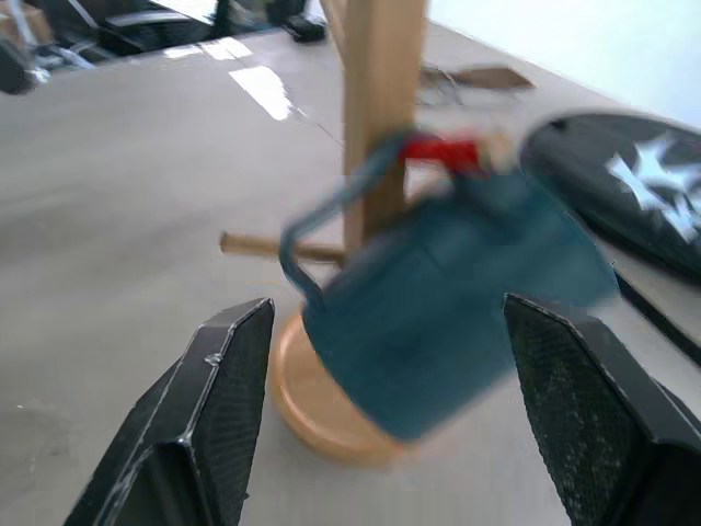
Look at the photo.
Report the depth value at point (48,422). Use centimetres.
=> 24.7 cm
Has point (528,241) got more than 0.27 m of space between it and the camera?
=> no
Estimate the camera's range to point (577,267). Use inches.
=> 5.7 in
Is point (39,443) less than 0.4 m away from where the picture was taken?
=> yes
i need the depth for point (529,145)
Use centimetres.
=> 45.5 cm
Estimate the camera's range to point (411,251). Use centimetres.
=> 14.9 cm
